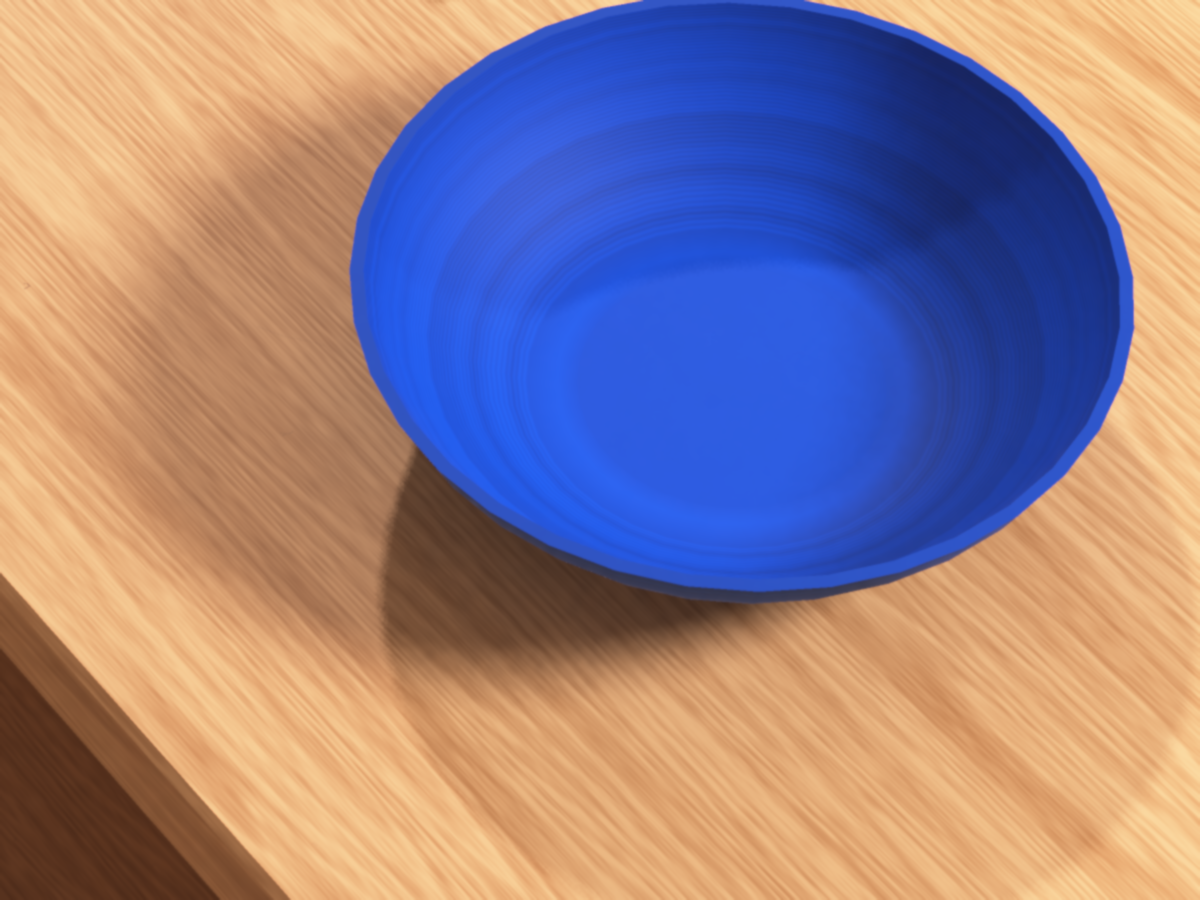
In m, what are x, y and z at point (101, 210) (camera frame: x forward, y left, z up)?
(0.866, 0.114, 0.055)

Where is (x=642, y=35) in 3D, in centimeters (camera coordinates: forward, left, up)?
(85.6, -1.0, 9.3)

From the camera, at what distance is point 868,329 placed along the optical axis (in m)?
0.846

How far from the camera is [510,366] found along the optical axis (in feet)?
2.733

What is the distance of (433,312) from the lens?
82.5 centimetres

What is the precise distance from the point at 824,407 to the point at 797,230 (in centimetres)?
5.0

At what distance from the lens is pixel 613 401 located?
2.727 ft

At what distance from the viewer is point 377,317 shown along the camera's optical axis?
2.632 feet

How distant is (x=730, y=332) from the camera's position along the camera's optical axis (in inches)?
33.25

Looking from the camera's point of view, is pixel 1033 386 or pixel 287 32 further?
pixel 287 32

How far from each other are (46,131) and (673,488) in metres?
0.178

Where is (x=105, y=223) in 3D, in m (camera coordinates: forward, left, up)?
(0.864, 0.112, 0.051)

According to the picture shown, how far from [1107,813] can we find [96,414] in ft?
0.771

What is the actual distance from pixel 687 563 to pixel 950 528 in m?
0.055

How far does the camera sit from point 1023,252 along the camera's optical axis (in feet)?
2.750

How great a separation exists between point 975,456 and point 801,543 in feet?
0.140

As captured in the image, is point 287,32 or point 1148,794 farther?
point 287,32

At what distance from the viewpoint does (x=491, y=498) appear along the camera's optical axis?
2.515 ft

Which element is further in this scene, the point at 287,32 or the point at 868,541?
the point at 287,32

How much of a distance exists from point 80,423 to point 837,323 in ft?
0.554

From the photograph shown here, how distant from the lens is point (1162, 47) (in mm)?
909
